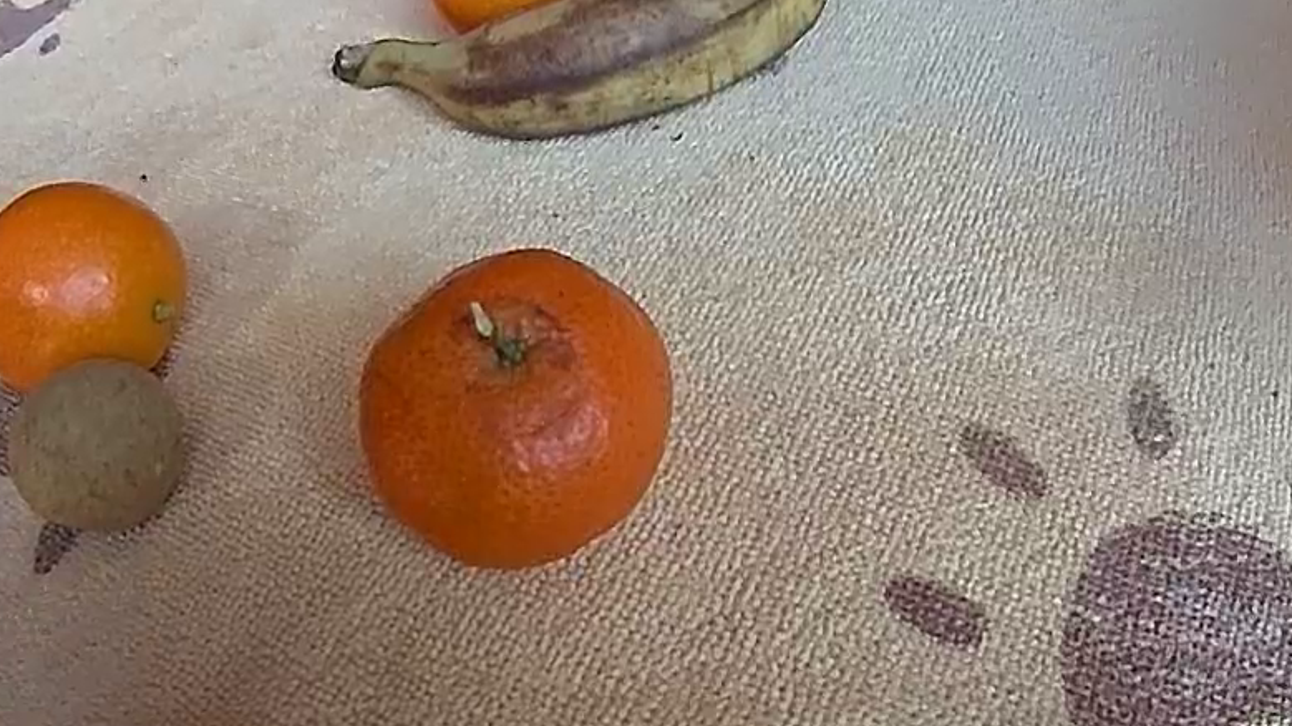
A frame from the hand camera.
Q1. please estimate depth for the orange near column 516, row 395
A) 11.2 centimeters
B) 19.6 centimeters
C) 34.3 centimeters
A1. A) 11.2 centimeters

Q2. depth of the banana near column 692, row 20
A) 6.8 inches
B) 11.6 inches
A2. A) 6.8 inches

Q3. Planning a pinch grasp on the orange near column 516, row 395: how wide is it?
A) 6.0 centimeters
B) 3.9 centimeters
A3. B) 3.9 centimeters

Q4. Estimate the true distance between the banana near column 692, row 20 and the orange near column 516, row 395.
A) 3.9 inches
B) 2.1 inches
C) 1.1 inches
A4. A) 3.9 inches

